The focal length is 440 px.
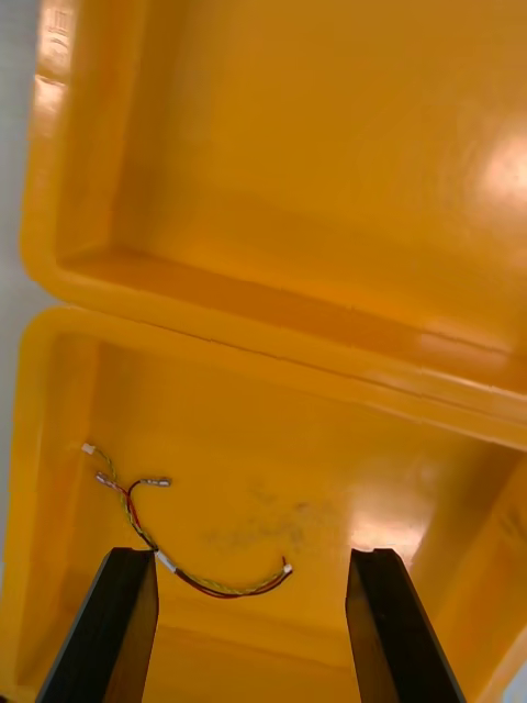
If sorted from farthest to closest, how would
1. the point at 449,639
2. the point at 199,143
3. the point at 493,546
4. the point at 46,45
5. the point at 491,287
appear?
the point at 449,639, the point at 493,546, the point at 491,287, the point at 199,143, the point at 46,45

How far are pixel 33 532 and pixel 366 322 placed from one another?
0.23 meters

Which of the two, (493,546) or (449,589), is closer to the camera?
(493,546)

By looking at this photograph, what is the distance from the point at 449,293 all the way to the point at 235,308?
137mm

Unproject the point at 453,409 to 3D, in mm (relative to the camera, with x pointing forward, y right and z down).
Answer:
(219, 101, 29)

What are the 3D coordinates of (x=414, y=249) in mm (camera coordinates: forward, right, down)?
(254, 94, -60)

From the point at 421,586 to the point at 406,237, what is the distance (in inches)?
10.75

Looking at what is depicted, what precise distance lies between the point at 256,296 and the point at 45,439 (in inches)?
5.57

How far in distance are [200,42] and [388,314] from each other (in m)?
0.18

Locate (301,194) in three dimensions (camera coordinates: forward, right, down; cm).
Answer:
(24.7, 2.7, -8.9)

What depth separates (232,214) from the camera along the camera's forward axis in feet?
0.83

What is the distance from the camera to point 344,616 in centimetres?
35.5

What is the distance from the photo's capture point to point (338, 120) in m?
0.23

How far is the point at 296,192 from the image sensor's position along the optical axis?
246mm

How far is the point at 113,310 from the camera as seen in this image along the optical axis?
0.21 meters

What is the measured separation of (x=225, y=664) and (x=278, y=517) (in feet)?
0.47

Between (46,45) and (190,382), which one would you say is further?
(190,382)

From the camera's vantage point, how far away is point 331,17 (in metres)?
0.22

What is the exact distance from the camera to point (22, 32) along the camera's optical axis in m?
0.23

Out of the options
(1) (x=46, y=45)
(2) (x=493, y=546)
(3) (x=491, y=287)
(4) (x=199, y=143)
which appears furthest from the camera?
(2) (x=493, y=546)

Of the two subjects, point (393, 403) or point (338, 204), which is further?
point (338, 204)

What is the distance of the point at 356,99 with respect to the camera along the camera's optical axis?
22.9 centimetres

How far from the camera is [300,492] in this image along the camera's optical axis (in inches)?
12.38
